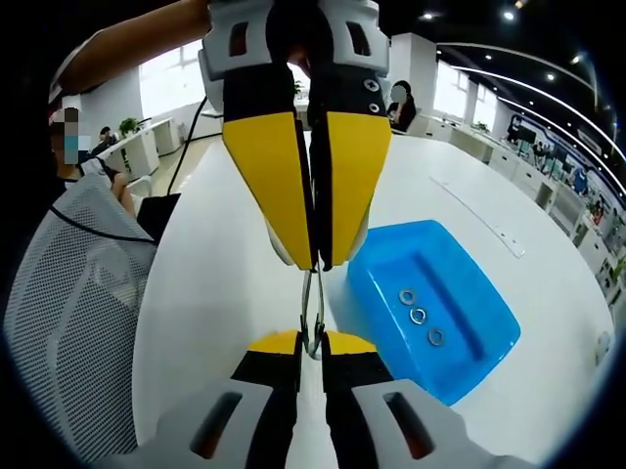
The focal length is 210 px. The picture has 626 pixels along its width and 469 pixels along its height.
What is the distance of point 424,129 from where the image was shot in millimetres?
3230

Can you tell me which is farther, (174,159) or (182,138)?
(182,138)

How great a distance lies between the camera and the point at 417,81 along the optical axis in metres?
2.891

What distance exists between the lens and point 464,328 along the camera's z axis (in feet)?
0.526

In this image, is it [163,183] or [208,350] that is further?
[163,183]

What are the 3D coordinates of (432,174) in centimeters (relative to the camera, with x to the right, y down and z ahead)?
(31.1, -17.1, 46.7)

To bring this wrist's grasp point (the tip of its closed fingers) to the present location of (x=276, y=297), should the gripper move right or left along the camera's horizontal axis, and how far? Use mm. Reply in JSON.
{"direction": "left", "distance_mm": 42}

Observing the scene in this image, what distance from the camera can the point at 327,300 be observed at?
0.638ft

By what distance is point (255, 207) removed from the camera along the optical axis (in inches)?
12.30

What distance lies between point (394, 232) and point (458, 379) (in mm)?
166

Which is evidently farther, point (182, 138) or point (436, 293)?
point (182, 138)

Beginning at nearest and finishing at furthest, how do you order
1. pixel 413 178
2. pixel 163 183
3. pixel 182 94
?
pixel 413 178 → pixel 163 183 → pixel 182 94

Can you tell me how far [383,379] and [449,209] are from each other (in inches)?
14.88

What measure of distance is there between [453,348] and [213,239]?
12.13 inches

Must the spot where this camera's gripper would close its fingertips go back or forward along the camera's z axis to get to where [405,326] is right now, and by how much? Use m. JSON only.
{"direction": "forward", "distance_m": 0.045}

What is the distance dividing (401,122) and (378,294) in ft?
7.740

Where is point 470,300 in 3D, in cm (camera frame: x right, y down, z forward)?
(16.1, 6.4, 16.3)

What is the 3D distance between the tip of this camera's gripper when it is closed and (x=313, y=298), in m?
0.071

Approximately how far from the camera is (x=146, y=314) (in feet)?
0.521

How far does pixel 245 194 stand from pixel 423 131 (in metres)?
4.184

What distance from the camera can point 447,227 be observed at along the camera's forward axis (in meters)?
0.294

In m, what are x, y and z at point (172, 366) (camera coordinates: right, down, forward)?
(-0.128, 0.115, 0.125)

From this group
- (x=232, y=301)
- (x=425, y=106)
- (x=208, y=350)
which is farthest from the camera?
(x=425, y=106)

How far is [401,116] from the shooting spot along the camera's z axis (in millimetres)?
1842

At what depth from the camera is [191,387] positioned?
115 mm

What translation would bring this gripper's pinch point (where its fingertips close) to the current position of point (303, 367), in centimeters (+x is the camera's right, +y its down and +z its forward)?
(-1.3, 4.2, 1.8)

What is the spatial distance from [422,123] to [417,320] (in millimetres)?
4190
